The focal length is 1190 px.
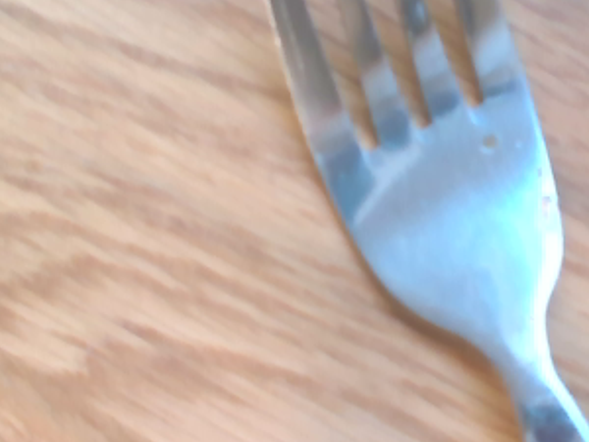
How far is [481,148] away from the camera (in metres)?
0.144

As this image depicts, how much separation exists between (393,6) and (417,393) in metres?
0.047

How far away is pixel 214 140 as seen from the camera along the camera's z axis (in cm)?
14.5

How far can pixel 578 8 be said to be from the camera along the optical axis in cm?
14.6

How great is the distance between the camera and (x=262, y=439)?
0.144 metres

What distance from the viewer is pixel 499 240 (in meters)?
0.143

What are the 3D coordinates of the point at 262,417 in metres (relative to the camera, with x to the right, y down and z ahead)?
(-0.004, 0.024, 0.144)

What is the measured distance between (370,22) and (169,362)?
0.157 ft

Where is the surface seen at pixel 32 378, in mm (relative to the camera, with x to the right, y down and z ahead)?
(-32, 19, 144)

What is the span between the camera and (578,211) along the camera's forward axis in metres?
0.145

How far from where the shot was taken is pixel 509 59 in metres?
0.145

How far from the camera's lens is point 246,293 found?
145 mm

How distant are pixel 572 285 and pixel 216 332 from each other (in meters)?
0.044

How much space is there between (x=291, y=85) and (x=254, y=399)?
0.039 metres

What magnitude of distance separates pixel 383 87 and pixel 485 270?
2.5 cm

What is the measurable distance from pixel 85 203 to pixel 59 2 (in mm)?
25

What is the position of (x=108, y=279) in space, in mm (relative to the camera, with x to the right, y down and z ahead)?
(-23, 7, 145)

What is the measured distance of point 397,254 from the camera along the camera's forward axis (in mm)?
143
